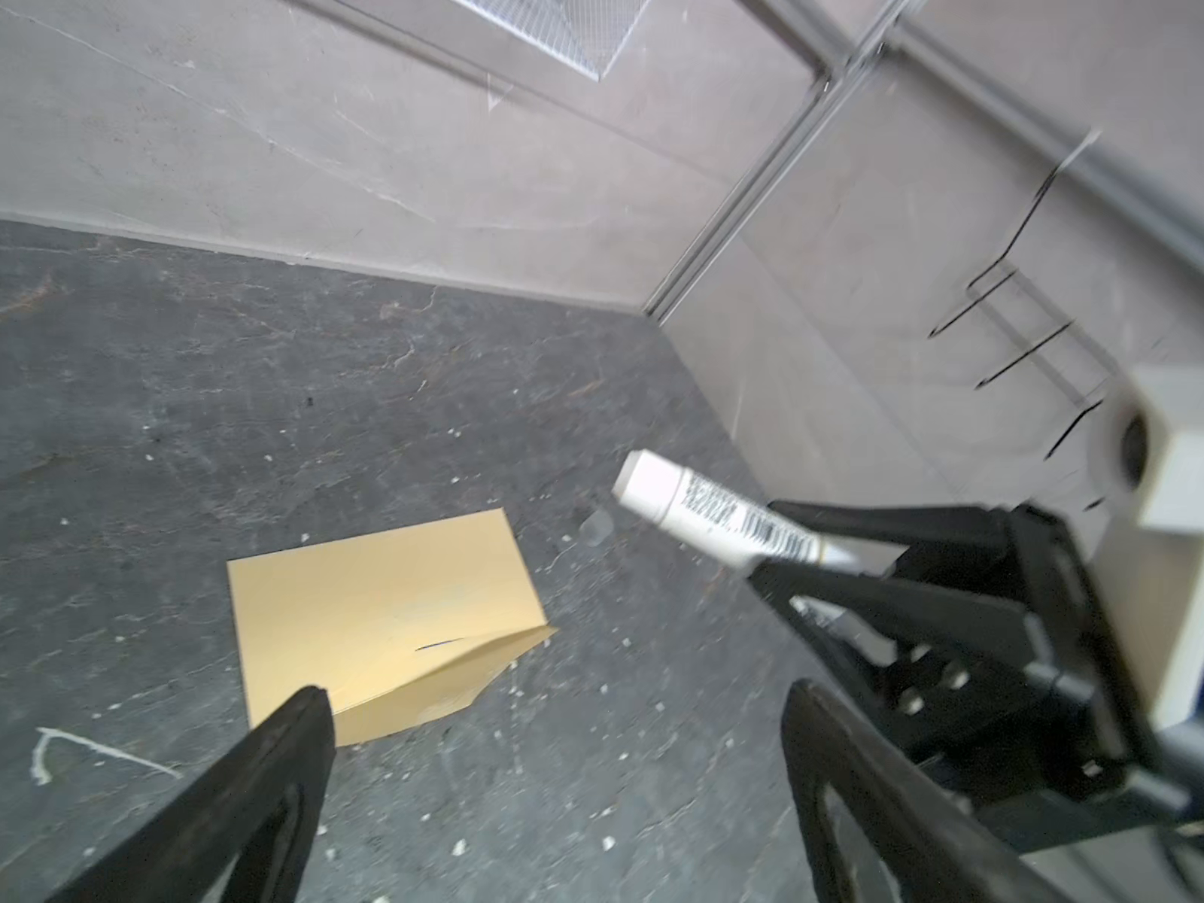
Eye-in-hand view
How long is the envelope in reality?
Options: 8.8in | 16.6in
8.8in
